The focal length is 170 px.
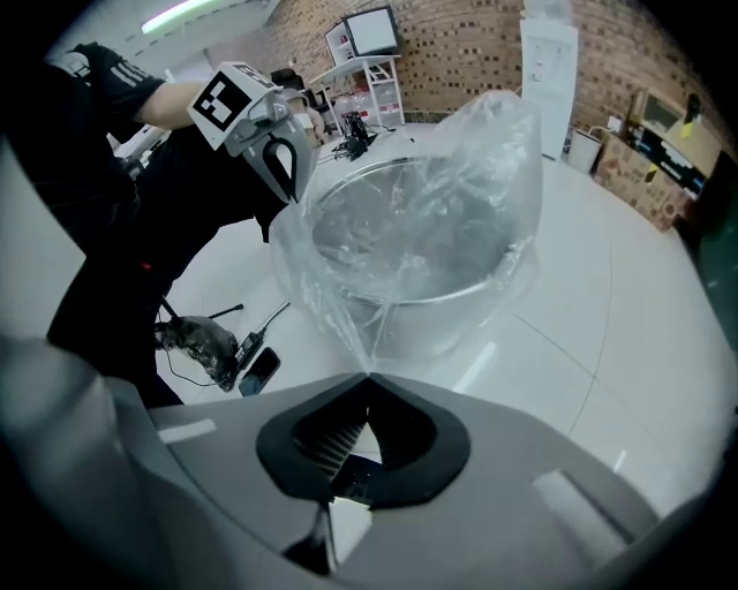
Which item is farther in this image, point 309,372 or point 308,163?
point 309,372

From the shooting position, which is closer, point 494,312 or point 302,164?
point 302,164

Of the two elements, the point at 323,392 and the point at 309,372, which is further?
the point at 309,372

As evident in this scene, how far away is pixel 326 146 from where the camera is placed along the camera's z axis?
1.53m

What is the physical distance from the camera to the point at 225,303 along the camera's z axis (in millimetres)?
634

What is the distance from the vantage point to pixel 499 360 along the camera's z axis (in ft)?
1.00

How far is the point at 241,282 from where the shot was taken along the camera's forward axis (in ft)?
2.20

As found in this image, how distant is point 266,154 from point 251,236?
86.4 cm

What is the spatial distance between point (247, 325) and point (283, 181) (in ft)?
1.74

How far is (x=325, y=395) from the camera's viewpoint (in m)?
0.07

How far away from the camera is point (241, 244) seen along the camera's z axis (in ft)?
2.80

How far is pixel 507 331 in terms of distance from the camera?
32.7 cm

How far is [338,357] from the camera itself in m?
0.41

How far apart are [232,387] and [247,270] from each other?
50.4 cm

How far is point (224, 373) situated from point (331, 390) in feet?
1.90

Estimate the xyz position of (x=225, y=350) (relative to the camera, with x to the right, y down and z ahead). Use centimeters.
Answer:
(-43.8, 18.9, 43.1)

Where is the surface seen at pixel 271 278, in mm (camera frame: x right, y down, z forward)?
(-376, -43, 627)
